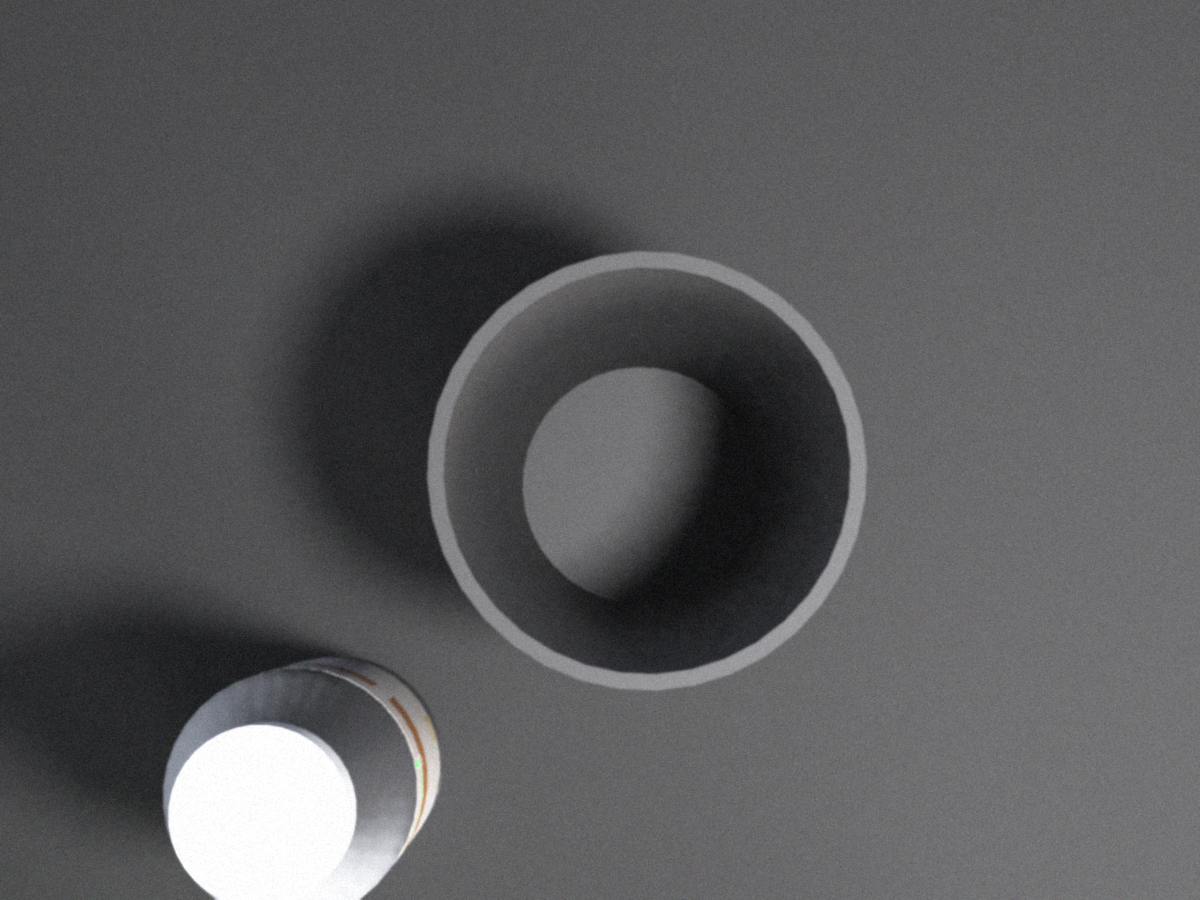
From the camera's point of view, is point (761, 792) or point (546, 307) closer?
point (546, 307)

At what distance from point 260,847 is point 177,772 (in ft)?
0.130

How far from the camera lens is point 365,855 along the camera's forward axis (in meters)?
0.501

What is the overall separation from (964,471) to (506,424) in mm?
105

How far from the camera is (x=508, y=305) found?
0.528 metres

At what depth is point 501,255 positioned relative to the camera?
2.029ft

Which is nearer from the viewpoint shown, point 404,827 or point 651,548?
point 404,827

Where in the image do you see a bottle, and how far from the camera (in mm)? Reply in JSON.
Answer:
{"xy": [303, 781], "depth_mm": 472}

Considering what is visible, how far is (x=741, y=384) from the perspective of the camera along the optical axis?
58.9 cm

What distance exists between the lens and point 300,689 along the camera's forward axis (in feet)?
1.666

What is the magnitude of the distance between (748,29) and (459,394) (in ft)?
0.450

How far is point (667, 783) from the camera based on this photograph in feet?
2.012

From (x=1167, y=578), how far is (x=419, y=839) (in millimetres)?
172

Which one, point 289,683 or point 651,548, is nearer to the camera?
point 289,683

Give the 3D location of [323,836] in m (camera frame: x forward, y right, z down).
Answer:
(0.472, -0.046, 0.064)

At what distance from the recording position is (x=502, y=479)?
0.587 meters

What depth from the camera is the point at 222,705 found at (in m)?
0.508

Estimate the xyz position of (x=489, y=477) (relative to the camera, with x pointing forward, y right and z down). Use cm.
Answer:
(57.3, -2.2, 0.6)
